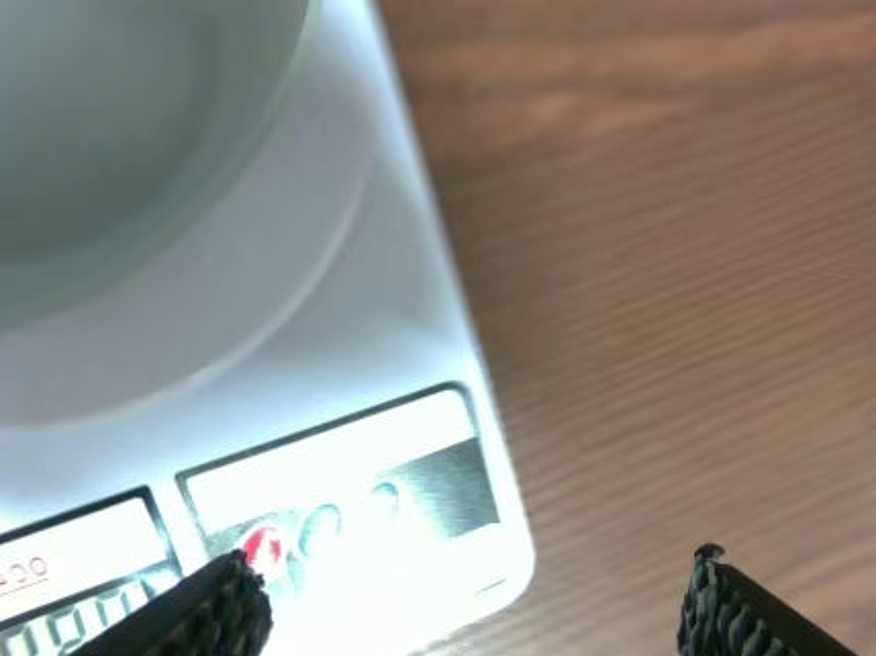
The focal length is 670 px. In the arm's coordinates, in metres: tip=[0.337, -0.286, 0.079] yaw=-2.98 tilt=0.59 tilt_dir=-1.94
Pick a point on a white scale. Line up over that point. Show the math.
White scale: pixel (143, 397)
Where the gripper would land: (385, 521)
Gap right in the picture ≈ -0.051 m
Gap up in the picture ≈ 0.029 m
Picture right, in the arm's axes = (cos(yaw), sin(yaw)) = (cos(-2.98), sin(-2.98)) = (-0.987, -0.161)
Picture up, in the arm's axes = (-sin(yaw), cos(yaw)) = (0.161, -0.987)
Move = gap right × picture right + gap up × picture up = -0.051 × (-0.987, -0.161) + 0.029 × (0.161, -0.987) = (0.055, -0.020) m
Target = tip + move = (0.337, -0.286) + (0.055, -0.020) = (0.392, -0.306) m
Distance to move = √(0.055² + (-0.020)²) = 0.059 m
Lined up before moving (within 0.02 m)? 0.059 ≥ 0.02, so no
